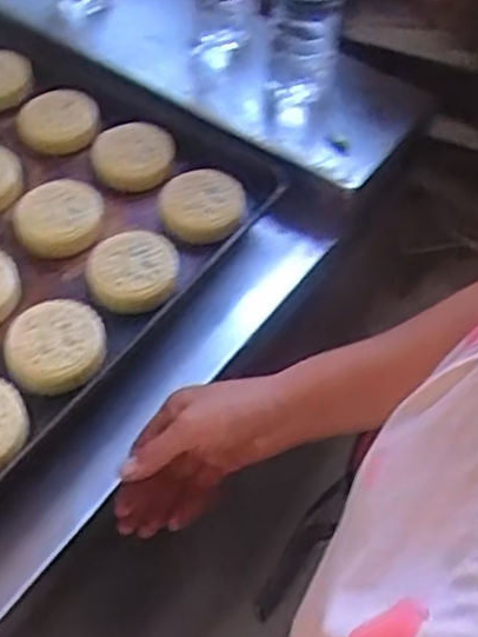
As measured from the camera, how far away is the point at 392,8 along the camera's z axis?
0.930 m

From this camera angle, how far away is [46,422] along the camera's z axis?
0.576 meters

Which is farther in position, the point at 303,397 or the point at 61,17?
the point at 61,17

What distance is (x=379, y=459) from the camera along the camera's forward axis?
0.377 m

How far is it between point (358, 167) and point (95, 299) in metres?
0.276

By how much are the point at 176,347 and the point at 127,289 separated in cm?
8.0

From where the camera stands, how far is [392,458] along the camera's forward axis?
367 millimetres

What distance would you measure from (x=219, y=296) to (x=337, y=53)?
279mm

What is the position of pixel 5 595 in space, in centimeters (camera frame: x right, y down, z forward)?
(-17.2, 20.2, 61.1)

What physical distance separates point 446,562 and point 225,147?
0.531m

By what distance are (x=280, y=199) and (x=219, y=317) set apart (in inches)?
4.83

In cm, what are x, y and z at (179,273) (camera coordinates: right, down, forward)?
(-5.0, -3.8, 66.6)

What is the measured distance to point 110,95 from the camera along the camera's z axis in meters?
0.800

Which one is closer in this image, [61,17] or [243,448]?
[243,448]

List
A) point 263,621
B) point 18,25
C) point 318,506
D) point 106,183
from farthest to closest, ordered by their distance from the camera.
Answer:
point 263,621, point 318,506, point 18,25, point 106,183

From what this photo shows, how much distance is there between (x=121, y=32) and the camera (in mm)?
859

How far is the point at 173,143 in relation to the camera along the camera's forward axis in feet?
2.505

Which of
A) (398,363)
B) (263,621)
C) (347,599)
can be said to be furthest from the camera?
(263,621)

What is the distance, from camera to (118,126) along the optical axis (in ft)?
2.527

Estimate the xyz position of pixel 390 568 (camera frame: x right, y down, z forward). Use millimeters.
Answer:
(61, 100, 333)

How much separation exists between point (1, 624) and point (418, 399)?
345 millimetres

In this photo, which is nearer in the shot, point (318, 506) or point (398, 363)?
point (398, 363)

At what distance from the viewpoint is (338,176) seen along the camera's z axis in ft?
2.429
